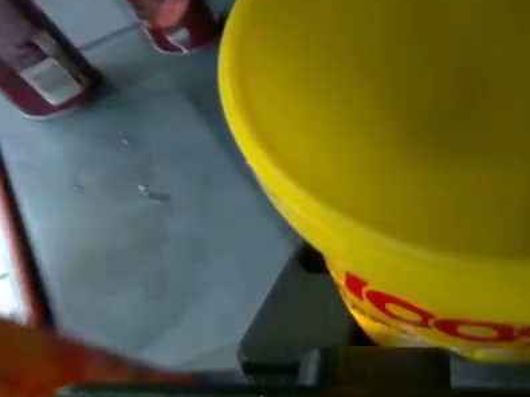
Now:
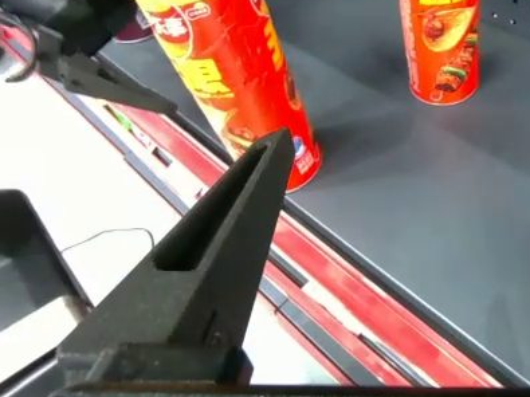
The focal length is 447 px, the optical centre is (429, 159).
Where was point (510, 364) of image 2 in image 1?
out of view
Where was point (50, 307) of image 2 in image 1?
out of view
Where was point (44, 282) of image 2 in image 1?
out of view
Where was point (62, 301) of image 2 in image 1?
out of view
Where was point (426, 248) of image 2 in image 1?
out of view
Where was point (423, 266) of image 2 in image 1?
out of view
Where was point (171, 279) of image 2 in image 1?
on the gripper
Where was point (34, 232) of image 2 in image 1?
out of view
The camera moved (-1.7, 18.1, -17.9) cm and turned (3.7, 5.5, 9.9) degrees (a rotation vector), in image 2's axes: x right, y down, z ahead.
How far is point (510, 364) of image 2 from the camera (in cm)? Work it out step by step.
In image 1: out of view, so can't triangulate
Depth by eye ≈ 27.1 cm
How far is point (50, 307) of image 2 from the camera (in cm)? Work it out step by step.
In image 1: out of view, so can't triangulate
Depth by eye ≈ 43.6 cm
